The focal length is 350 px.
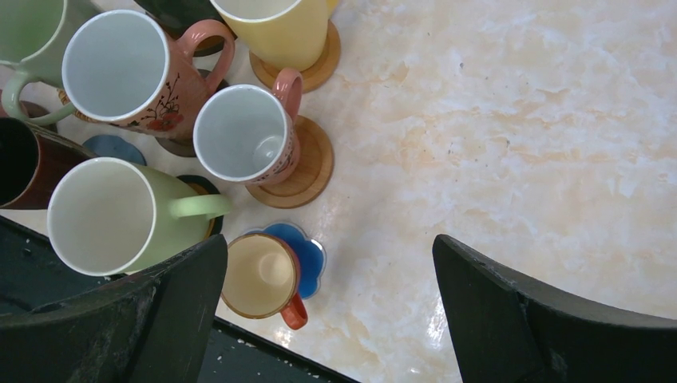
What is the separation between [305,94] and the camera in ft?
1.101

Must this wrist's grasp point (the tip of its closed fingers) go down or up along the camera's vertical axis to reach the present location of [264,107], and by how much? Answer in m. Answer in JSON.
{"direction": "up", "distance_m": 0.085}

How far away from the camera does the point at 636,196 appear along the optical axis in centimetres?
29.3

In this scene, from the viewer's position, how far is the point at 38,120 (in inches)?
11.61

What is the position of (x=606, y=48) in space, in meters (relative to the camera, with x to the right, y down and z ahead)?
(0.242, -0.132, 0.309)

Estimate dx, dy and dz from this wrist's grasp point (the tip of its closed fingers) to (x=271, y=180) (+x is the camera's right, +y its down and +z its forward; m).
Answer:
(-0.048, -0.031, 0.118)

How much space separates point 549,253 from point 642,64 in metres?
0.189

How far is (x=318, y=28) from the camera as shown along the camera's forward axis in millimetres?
276

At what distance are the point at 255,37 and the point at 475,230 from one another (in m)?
0.239

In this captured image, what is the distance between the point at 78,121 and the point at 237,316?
265 mm

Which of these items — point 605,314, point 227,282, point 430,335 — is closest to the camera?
point 605,314

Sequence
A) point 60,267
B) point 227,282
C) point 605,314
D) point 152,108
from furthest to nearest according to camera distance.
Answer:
point 60,267, point 227,282, point 152,108, point 605,314

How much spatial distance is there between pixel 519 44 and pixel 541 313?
0.321 metres

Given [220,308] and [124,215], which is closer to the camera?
[124,215]

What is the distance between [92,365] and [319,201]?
260 millimetres

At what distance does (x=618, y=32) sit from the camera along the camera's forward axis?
1.014ft

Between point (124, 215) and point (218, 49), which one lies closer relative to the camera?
point (124, 215)

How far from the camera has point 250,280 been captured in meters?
0.290

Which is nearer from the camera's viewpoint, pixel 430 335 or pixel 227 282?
pixel 227 282

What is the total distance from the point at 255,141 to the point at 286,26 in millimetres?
107

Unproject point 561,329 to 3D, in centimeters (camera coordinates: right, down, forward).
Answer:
(4.3, 2.6, 6.6)

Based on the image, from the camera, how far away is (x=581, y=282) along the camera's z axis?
11.46 inches

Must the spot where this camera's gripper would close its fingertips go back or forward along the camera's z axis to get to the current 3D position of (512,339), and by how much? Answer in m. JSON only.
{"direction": "back", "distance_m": 0.066}

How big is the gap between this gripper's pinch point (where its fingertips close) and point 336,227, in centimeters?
17.0

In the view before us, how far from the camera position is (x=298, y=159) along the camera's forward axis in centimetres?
29.5

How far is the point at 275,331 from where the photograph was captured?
0.315 meters

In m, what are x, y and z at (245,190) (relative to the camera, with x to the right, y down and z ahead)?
(-0.090, -0.004, 0.332)
